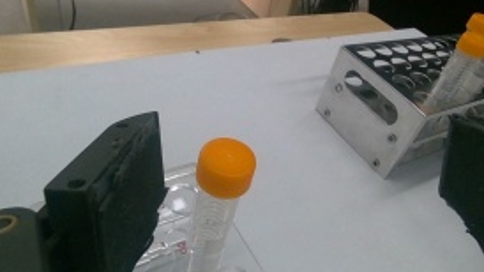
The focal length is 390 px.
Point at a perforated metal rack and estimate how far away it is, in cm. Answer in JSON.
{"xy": [385, 71], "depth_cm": 32.7}
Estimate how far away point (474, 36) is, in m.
0.277
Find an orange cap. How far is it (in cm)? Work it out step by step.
Position in the image: (225, 168)
Endpoints: (220, 196), (231, 140)
Apparent size = sqrt((231 - 220)**2 + (196 - 140)**2) = 57 px
True size ~ 2.1 cm
Distance from the camera = focal length * true size / apparent size = 390 * 2.1 / 57 = 14.4 cm
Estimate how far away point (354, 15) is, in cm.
67.7
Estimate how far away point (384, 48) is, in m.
0.361
